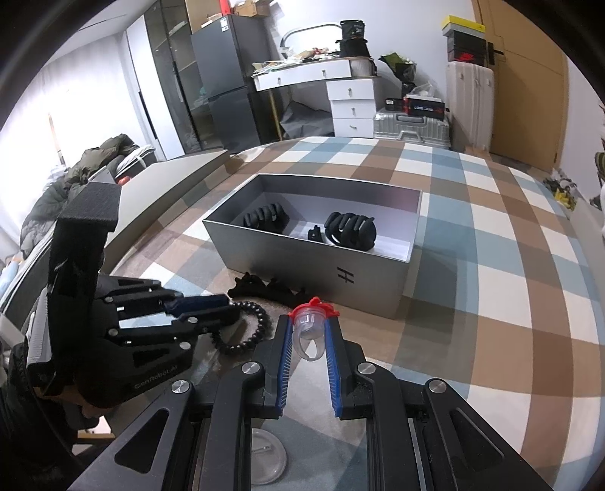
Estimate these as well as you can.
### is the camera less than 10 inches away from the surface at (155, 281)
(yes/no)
Yes

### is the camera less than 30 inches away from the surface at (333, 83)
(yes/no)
No

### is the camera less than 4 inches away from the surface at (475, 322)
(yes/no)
No

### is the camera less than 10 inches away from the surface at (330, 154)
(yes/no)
No

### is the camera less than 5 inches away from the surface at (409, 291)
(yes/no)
No

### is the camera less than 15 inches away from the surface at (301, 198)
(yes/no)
Yes

